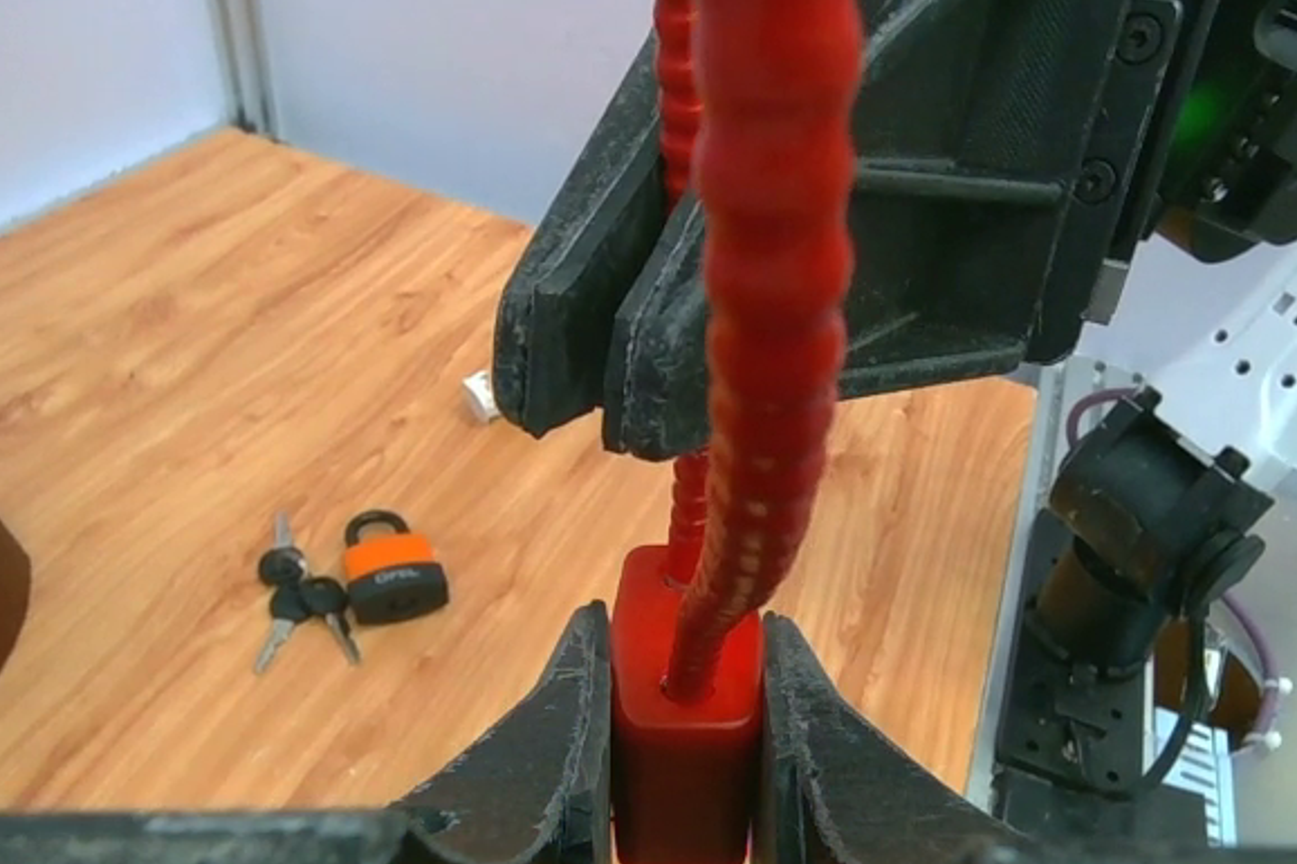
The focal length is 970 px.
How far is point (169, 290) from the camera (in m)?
0.646
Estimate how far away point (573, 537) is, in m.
0.540
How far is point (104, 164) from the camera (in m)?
0.757
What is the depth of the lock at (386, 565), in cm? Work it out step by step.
Actual size ~ 4.2 cm
Opposite edges: (345, 576), (432, 554)
Apparent size = sqrt((432 - 345)**2 + (576 - 554)**2) = 90 px
Distance from the camera = focal length * actual size / apparent size = 970 * 4.2 / 90 = 45.3 cm
